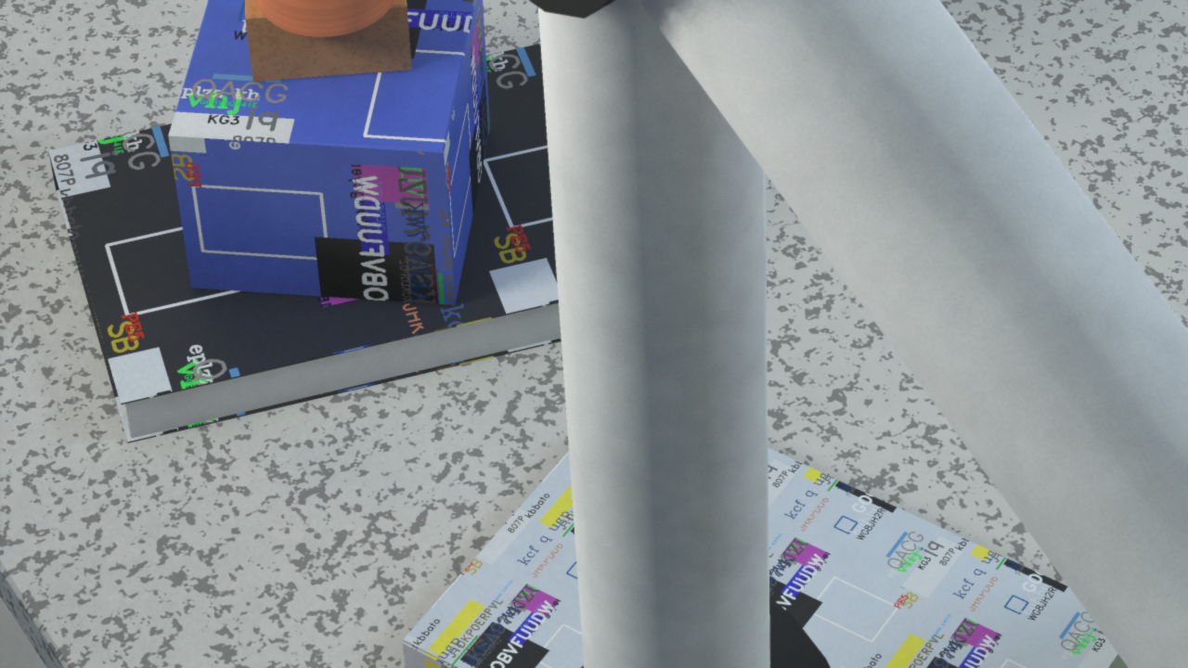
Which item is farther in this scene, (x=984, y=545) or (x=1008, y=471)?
(x=984, y=545)

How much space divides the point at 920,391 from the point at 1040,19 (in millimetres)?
257

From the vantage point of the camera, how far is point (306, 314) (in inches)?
58.90

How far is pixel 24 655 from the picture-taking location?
219.0cm

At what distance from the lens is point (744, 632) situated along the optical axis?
107.2 centimetres

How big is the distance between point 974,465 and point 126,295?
37.9cm

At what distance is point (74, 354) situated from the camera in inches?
59.75

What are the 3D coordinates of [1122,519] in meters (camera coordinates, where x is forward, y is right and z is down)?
(0.810, 0.125, 0.044)

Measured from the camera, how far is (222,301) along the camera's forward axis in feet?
4.931

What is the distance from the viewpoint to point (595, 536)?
104.4 centimetres

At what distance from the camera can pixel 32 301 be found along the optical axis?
1.541m

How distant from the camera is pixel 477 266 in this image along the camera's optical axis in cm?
151.4

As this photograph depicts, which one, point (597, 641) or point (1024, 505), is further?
point (597, 641)

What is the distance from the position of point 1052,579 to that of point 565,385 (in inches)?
16.30

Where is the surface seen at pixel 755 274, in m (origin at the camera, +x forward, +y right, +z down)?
(0.974, 0.046, -0.017)

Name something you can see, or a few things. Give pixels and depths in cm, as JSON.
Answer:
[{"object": "box", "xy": [329, 52], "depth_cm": 145.4}]

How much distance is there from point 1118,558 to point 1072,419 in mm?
35

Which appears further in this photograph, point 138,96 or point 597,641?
point 138,96
